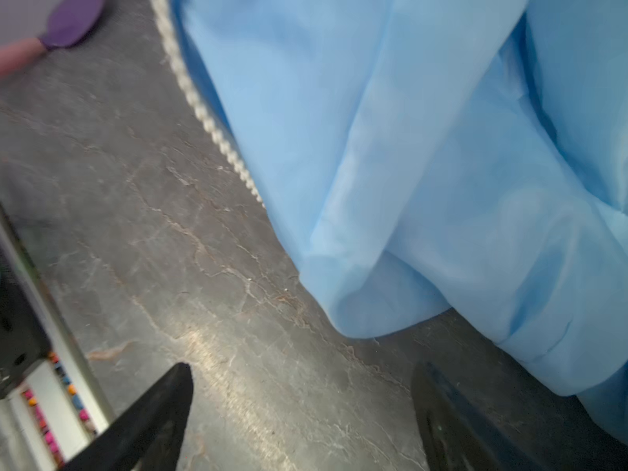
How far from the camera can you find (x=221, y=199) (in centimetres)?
25.7

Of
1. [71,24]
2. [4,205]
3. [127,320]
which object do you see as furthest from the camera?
[71,24]

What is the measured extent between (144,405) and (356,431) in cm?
18.1

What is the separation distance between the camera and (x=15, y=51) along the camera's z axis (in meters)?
0.29

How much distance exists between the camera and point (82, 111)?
289mm

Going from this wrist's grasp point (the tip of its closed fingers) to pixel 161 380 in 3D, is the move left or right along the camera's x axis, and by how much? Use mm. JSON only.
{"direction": "left", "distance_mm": 42}

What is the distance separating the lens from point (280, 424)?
0.683 feet

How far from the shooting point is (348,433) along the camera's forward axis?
8.10 inches

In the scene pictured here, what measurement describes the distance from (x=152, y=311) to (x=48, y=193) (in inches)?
6.94

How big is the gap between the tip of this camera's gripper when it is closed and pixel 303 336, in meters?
0.13

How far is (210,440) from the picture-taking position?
206 millimetres

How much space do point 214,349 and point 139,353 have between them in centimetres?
6.7

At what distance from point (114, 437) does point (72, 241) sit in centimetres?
27.1

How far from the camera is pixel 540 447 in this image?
0.661 ft

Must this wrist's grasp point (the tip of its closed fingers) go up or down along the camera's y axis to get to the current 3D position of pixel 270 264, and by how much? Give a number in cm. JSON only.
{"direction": "up", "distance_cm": 2.3}

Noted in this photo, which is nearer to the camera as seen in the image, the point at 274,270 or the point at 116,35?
the point at 274,270

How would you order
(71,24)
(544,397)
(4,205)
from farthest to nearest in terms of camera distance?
(71,24)
(4,205)
(544,397)

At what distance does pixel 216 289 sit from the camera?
9.24 inches

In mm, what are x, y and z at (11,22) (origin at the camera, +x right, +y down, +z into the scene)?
(-407, -269, 326)

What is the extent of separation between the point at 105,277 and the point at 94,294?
1.7cm

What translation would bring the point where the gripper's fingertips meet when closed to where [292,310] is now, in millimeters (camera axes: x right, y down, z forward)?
(-13, 12, 133)

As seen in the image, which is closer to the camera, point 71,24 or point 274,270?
point 274,270

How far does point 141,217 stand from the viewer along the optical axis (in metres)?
0.25

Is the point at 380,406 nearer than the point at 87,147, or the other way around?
the point at 380,406

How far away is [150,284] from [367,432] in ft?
0.71

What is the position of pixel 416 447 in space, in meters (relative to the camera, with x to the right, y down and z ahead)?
(0.026, 0.052, 0.072)

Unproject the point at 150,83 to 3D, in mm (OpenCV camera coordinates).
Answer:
(-193, -168, 296)
